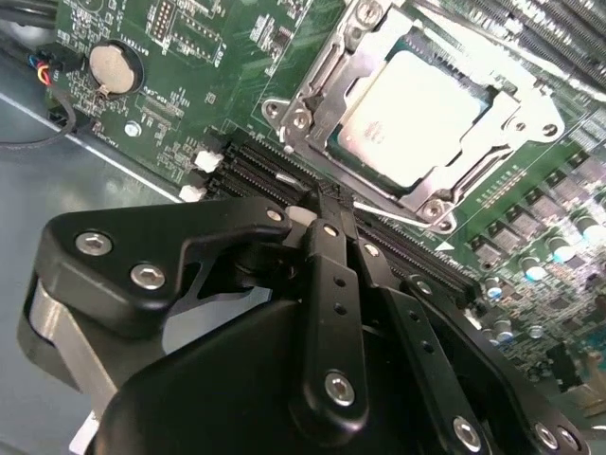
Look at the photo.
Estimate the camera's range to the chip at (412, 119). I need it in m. about 0.143 m
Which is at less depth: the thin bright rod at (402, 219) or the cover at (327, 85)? the cover
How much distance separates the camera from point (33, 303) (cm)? about 7.2 cm
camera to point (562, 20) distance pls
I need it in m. about 0.123 m
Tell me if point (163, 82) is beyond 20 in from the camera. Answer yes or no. no
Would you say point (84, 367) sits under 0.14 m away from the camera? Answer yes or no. yes
